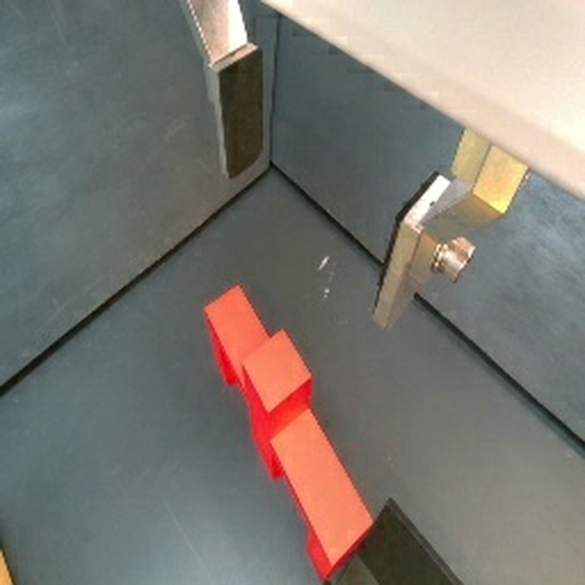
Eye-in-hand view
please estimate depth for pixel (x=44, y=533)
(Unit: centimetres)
25.8 centimetres.
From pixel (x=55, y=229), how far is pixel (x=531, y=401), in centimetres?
43.1 centimetres.
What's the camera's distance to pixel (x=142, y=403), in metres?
0.304 metres.
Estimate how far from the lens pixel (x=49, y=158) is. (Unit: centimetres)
31.2 centimetres.
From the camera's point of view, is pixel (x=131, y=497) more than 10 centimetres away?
Yes.
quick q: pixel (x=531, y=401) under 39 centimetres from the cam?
Yes.
